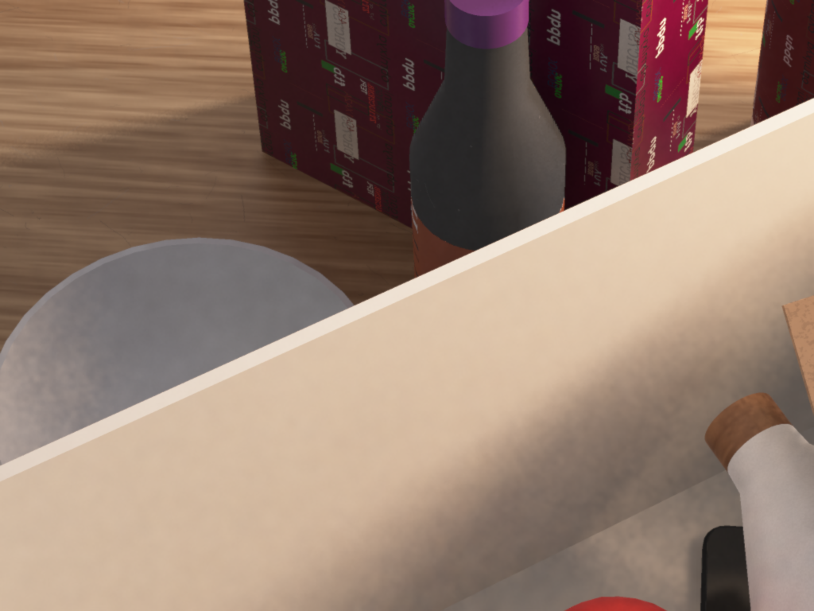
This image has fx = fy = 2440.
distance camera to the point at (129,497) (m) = 0.80
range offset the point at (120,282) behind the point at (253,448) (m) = 0.22
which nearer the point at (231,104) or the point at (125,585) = point at (125,585)
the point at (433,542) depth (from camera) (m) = 0.93
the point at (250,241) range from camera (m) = 1.09
